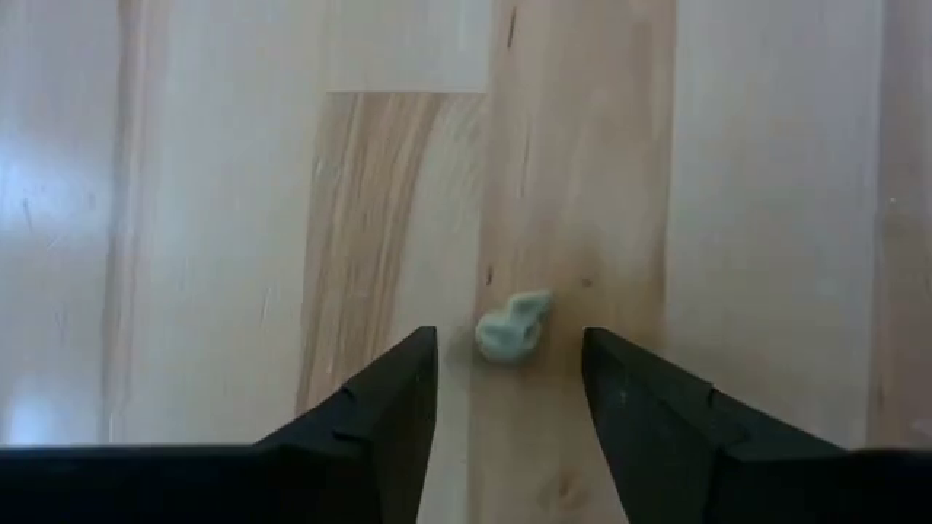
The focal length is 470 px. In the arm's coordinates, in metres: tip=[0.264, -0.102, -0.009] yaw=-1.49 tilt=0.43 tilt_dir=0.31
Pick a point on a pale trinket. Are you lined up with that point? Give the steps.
Pale trinket: at (513, 325)
Where the gripper would land: (513, 348)
Gap right in the picture ≈ -0.001 m
Gap up in the picture ≈ 0.005 m
Picture right, in the arm's axes = (cos(yaw), sin(yaw)) = (cos(-1.49), sin(-1.49)) = (0.081, -0.997)
Picture up, in the arm's axes = (-sin(yaw), cos(yaw)) = (0.997, 0.081)
Move = gap right × picture right + gap up × picture up = -0.001 × (0.081, -0.997) + 0.005 × (0.997, 0.081) = (0.005, 0.001) m
Goal = tip + move = (0.264, -0.102) + (0.005, 0.001) = (0.269, -0.101) m
Distance to move = √(0.005² + 0.001²) = 0.005 m
Lined up (within 0.02 m)? 0.005 < 0.02, so yes
